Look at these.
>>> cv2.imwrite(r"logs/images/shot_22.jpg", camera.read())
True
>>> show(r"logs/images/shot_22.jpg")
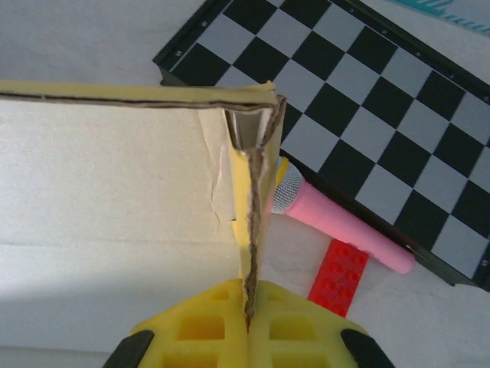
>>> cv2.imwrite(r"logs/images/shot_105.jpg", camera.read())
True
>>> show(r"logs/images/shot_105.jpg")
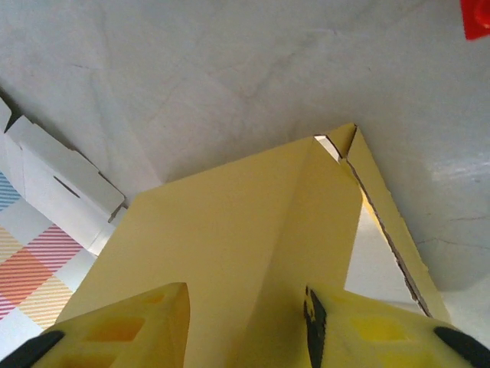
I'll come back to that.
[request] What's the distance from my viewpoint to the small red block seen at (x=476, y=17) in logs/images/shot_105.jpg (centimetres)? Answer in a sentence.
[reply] The estimated depth of the small red block seen at (x=476, y=17) in logs/images/shot_105.jpg from the camera is 8.4 cm.
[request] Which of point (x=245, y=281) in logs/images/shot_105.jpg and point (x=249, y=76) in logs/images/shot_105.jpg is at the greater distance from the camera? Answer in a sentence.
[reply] From the camera's viewpoint, the farther of point (x=245, y=281) in logs/images/shot_105.jpg and point (x=249, y=76) in logs/images/shot_105.jpg is point (x=249, y=76) in logs/images/shot_105.jpg.
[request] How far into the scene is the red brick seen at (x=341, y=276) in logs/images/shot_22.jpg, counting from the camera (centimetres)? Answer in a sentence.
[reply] Measured from the camera, the red brick seen at (x=341, y=276) in logs/images/shot_22.jpg is 26.6 cm away.
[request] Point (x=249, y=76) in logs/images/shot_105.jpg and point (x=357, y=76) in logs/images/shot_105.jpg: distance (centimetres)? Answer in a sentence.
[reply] The vector from point (x=249, y=76) in logs/images/shot_105.jpg to point (x=357, y=76) in logs/images/shot_105.jpg has a length of 5.5 cm.
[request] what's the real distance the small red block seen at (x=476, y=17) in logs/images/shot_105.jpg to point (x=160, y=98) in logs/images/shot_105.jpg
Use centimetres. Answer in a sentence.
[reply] The distance separating the small red block seen at (x=476, y=17) in logs/images/shot_105.jpg and point (x=160, y=98) in logs/images/shot_105.jpg is roughly 17.4 cm.
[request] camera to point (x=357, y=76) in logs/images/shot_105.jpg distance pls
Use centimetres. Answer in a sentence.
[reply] The estimated depth of point (x=357, y=76) in logs/images/shot_105.jpg from the camera is 12.8 cm.
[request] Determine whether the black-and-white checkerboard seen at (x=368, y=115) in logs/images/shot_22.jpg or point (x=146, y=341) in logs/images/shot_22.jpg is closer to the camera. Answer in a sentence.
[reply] Weighing the black-and-white checkerboard seen at (x=368, y=115) in logs/images/shot_22.jpg against point (x=146, y=341) in logs/images/shot_22.jpg for camera distance, the nearer is point (x=146, y=341) in logs/images/shot_22.jpg.
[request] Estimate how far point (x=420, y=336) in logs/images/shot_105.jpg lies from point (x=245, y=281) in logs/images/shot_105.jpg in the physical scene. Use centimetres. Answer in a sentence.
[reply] From point (x=245, y=281) in logs/images/shot_105.jpg to point (x=420, y=336) in logs/images/shot_105.jpg it is 5.6 cm.
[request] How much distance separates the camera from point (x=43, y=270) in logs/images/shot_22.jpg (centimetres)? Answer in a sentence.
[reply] Measured from the camera, point (x=43, y=270) in logs/images/shot_22.jpg is 14.1 cm away.
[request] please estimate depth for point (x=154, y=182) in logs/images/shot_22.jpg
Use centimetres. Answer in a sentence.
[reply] The estimated depth of point (x=154, y=182) in logs/images/shot_22.jpg from the camera is 12.1 cm.
